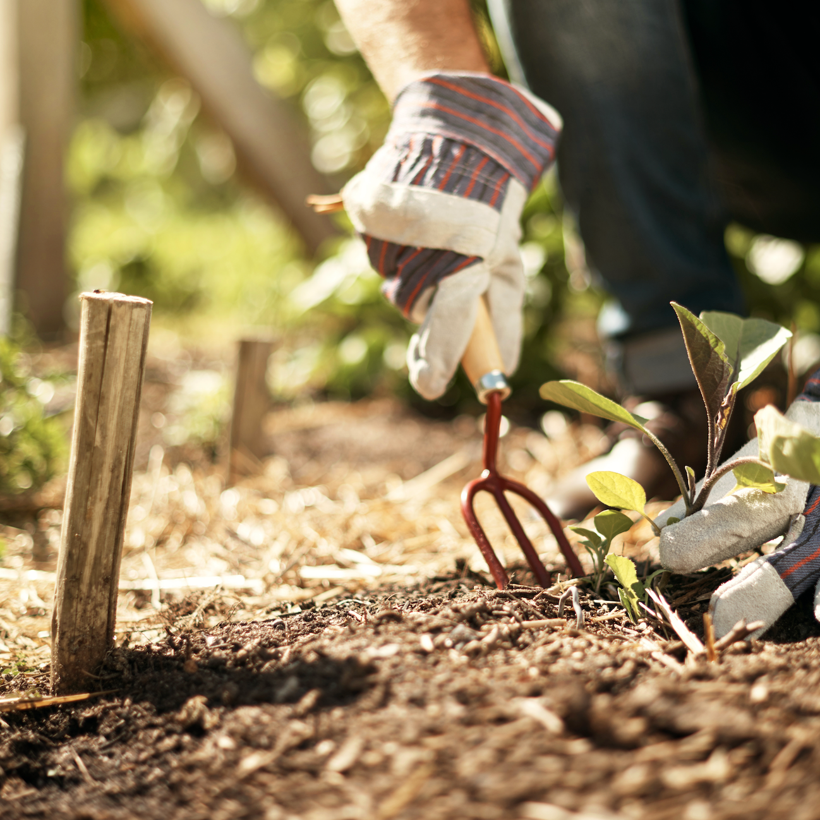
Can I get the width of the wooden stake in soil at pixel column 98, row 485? About 3.3 centimetres.
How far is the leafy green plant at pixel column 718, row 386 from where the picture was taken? About 55.8 centimetres.
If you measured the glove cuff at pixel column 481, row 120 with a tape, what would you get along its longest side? About 11.0 centimetres.
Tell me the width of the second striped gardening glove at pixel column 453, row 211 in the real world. About 11.7 centimetres.
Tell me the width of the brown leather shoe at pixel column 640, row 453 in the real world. About 9.4 centimetres.
